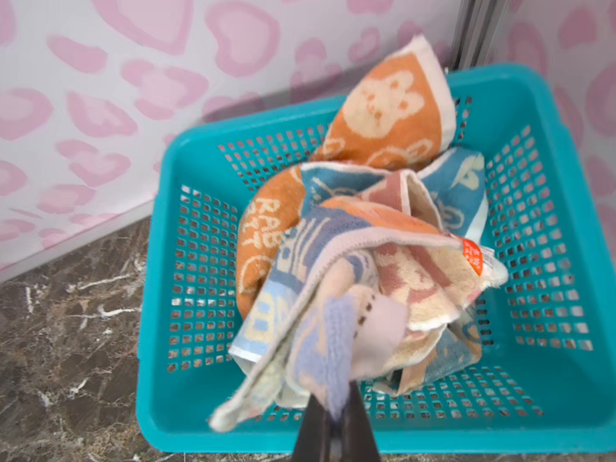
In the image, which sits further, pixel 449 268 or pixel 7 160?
pixel 7 160

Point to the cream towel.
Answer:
(301, 247)

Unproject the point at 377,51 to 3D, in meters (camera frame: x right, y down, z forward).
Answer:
(0.082, -0.194, 0.327)

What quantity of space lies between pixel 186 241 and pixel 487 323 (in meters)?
0.31

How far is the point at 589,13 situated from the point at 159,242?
40.0cm

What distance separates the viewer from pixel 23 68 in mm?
259

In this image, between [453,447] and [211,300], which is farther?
[211,300]

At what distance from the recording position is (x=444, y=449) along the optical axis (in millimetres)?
176

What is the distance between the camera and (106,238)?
0.44 m

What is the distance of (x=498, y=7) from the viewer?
0.28 m

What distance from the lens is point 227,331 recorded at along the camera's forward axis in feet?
1.06

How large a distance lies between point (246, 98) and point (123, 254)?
10.40 inches

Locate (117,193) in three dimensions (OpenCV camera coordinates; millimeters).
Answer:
(-260, -48, 423)

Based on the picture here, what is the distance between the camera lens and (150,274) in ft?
0.89

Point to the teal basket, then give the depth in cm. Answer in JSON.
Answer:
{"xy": [421, 441], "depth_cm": 18.0}

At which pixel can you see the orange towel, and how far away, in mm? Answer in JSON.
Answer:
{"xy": [386, 110], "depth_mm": 234}

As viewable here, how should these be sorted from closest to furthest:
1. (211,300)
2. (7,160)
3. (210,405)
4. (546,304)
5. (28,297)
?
(546,304) < (210,405) < (211,300) < (7,160) < (28,297)

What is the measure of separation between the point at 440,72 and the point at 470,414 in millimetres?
243

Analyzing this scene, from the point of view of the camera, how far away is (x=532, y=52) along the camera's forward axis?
271 mm

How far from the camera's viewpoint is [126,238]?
427mm
